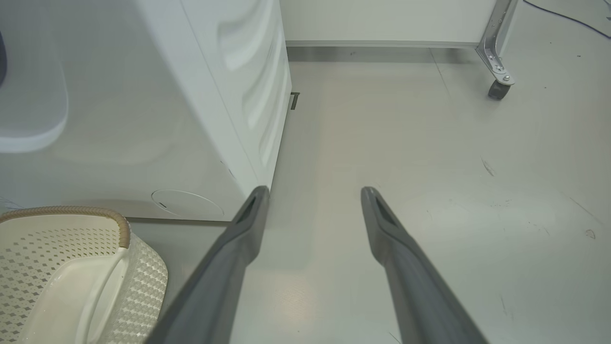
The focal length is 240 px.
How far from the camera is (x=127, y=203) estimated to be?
0.371m

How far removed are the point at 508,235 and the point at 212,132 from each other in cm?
47.7

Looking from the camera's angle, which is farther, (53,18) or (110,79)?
(110,79)

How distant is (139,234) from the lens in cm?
42.4

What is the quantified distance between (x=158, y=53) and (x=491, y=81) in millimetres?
808

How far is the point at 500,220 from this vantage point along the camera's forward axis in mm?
394

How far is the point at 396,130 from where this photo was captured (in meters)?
0.548

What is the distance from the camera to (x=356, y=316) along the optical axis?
324mm

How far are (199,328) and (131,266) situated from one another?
307 mm

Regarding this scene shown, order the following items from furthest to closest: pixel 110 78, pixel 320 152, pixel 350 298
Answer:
pixel 320 152 > pixel 350 298 > pixel 110 78

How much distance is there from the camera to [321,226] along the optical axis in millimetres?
414

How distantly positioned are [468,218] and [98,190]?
60.2 cm

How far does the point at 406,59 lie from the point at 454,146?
0.385m

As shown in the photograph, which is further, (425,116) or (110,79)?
(425,116)

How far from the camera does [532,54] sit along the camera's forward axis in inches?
28.03

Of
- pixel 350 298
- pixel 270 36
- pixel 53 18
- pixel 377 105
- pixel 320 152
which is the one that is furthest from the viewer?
pixel 377 105

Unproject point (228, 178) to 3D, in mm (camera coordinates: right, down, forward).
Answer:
(-96, 9, 294)

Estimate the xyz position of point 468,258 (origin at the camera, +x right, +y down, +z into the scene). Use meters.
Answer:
(0.257, 0.136, 0.360)

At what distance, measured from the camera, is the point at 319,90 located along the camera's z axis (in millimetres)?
668

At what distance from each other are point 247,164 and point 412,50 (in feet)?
2.410

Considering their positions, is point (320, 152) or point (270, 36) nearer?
point (270, 36)

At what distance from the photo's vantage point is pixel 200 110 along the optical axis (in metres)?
0.217

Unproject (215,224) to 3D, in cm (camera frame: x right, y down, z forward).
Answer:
(-16.3, 9.7, 42.8)
